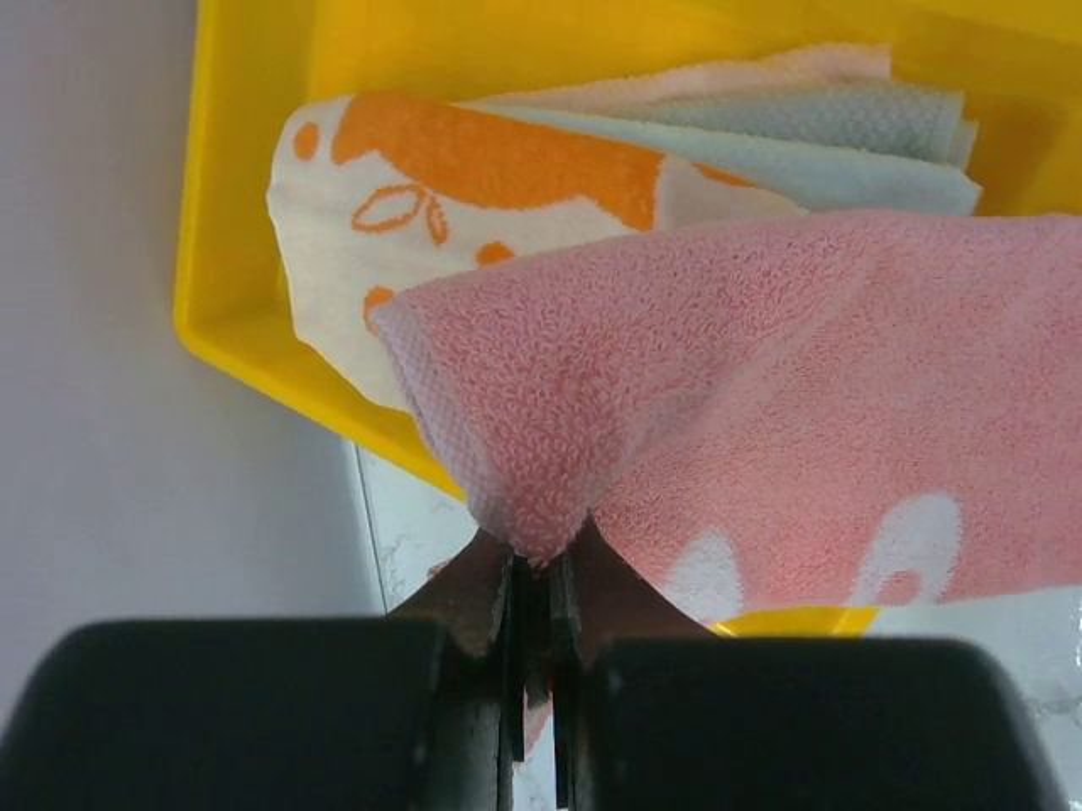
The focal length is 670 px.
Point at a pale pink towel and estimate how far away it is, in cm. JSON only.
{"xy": [817, 63], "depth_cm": 24.5}
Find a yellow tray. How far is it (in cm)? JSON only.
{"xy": [267, 54], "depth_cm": 32.4}
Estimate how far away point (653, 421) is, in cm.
13.4
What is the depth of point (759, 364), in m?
0.150
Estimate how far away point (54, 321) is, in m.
0.308
